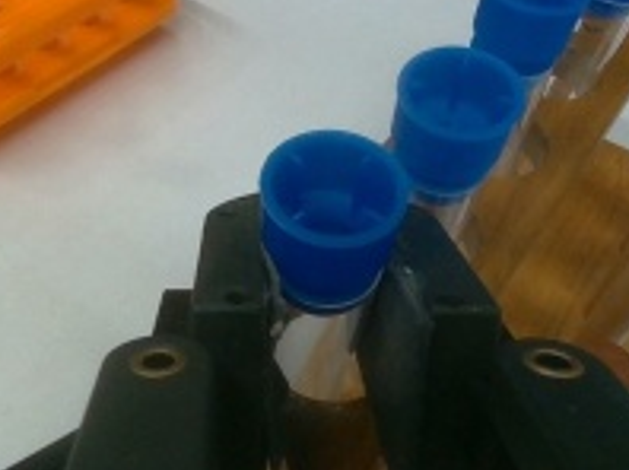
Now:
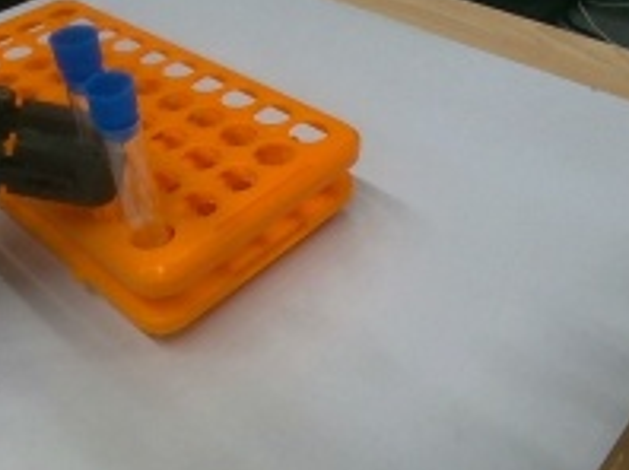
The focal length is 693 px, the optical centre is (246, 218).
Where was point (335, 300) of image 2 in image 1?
[151, 115]
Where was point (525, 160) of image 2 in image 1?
out of view
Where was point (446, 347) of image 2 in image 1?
[262, 156]
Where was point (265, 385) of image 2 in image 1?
[67, 199]
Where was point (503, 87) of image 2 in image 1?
out of view
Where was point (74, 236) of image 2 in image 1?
out of view
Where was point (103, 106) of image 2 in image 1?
out of view
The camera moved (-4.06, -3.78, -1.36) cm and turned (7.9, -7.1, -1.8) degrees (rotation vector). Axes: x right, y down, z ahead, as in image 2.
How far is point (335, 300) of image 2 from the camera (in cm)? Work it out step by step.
Same point in image 1: (151, 115)
Lens distortion: small
With the camera's turn undone = (151, 115) rotated by (-7.9, 7.1, 1.8) degrees = (240, 210)
Shift in x = 240 - 335 = -95 px
Pixels from centre = 240 - 246 = -6 px
Depth = (focal length · move right - pixels from centre · move ahead) / shift = (693 · (-4.06) - (-6) · (-1.36)) / (-95) = (-2813.58 - 8.16) / (-95) = -2821.74 / (-95) = 29.7 cm
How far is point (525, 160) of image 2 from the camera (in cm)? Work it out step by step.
Same point in image 1: out of view, so can't triangulate
Depth by eye ≈ 35.7 cm
